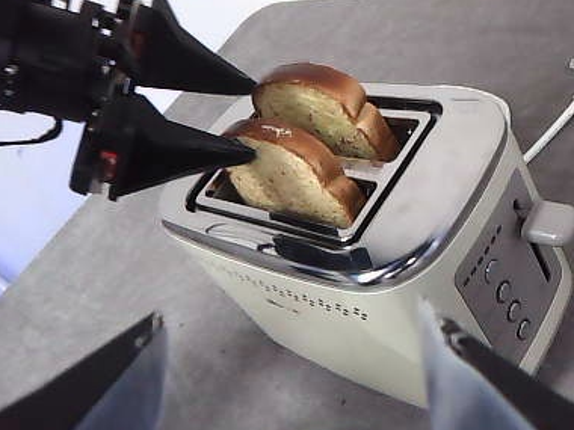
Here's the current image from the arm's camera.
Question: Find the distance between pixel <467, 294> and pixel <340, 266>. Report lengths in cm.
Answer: 7.3 cm.

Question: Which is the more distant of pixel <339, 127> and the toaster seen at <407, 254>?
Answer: Pixel <339, 127>.

